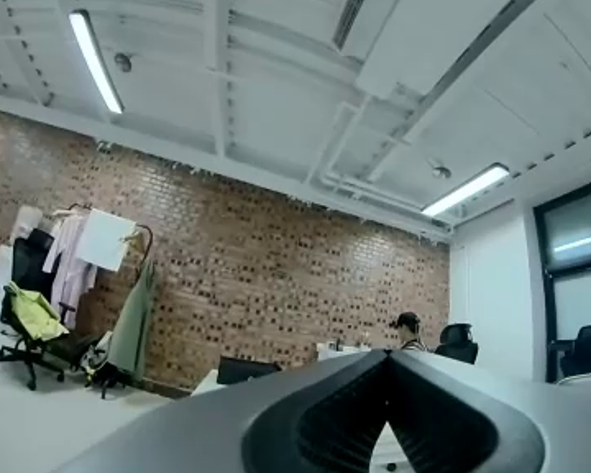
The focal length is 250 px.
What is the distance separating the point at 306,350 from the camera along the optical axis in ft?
8.776

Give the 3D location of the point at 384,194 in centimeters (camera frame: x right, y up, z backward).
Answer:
(105.9, 51.8, -283.6)

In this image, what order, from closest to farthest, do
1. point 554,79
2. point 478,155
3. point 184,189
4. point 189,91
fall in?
point 554,79 → point 478,155 → point 189,91 → point 184,189

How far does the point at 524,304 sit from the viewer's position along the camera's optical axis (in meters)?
1.814

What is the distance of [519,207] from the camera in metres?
2.117

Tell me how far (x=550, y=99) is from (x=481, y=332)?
2696 mm

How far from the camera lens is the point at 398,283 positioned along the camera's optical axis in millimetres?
3040

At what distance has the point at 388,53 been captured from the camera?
1256 millimetres

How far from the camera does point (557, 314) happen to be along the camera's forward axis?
1.584 meters

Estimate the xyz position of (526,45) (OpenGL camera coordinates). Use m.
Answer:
(1.469, 1.401, -0.948)

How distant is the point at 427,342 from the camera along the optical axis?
9.337 feet

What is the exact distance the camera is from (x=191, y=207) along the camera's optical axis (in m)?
2.953

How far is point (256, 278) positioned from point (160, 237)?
1167 millimetres

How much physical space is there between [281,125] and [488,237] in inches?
115.33

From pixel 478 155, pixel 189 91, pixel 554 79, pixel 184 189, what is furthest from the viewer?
pixel 184 189

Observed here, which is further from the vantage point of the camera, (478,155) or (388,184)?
(388,184)

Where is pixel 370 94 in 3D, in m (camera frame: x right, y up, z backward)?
(0.478, 1.029, -1.576)

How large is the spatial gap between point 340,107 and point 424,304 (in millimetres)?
2709

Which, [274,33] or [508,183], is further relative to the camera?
[508,183]

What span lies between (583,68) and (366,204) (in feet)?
9.277

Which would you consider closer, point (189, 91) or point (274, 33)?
point (274, 33)

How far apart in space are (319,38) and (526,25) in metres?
1.461

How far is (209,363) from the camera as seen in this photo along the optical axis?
2520 millimetres
